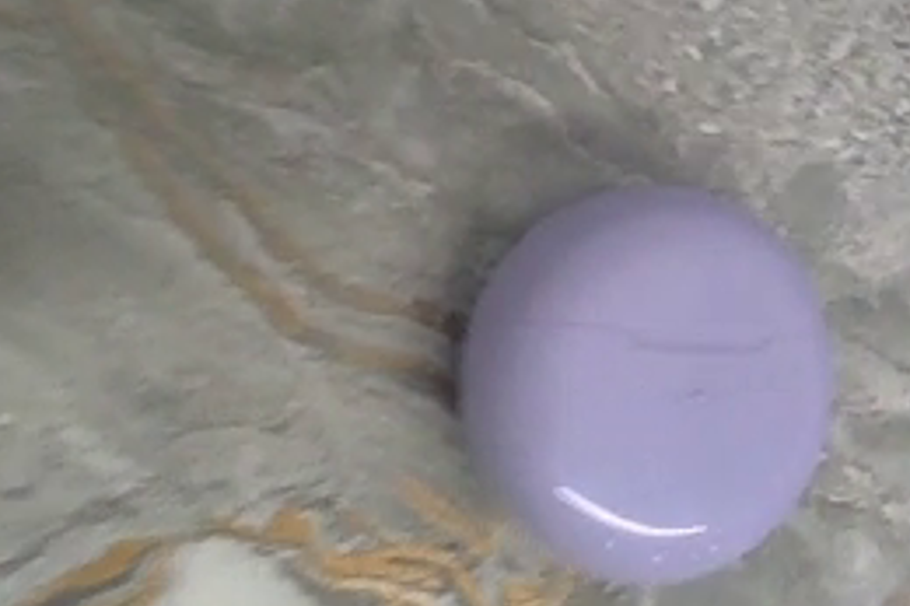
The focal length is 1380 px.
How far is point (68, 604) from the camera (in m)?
0.153
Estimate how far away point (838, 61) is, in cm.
20.1
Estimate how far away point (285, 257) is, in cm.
16.4
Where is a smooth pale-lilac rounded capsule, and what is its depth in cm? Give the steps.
Position in the image: (649, 345)
Edges: (518, 245), (785, 512)
Apparent span = √((785 - 518)² + (512 - 245)²) = 378 px
Actual span ≈ 4.7 cm
Distance from the camera = focal length × actual span / apparent span = 1380 × 4.7 / 378 = 17.2 cm
